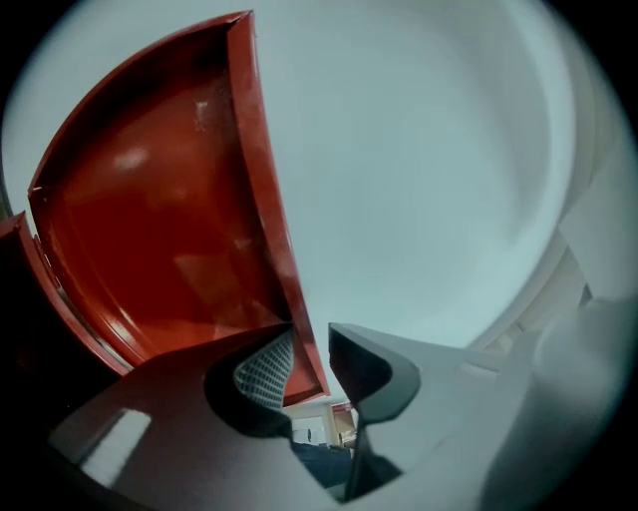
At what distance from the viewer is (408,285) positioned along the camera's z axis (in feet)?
0.40

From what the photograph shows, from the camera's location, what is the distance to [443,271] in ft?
0.41

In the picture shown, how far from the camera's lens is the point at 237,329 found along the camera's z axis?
116 mm

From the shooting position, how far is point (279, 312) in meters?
0.12

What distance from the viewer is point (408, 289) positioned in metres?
0.12

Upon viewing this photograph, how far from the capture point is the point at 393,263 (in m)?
0.11

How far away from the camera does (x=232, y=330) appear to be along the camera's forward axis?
0.12 metres

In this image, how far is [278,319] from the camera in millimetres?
119
